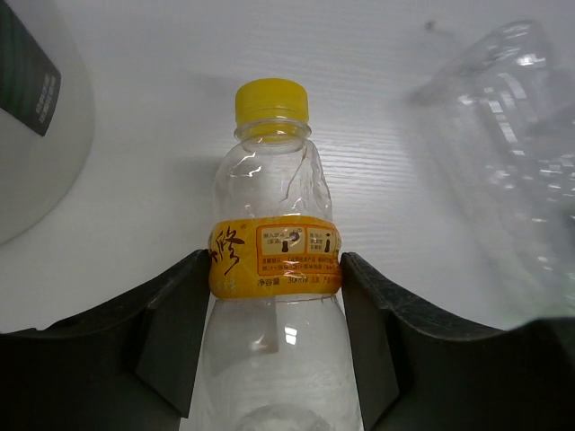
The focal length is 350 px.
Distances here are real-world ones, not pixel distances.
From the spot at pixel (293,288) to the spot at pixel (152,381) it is 5.4 centimeters.
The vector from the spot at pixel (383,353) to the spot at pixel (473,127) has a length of 22.4 centimeters.
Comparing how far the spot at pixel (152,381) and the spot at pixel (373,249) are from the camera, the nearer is the spot at pixel (152,381).
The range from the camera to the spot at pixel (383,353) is 8.2 centimeters.
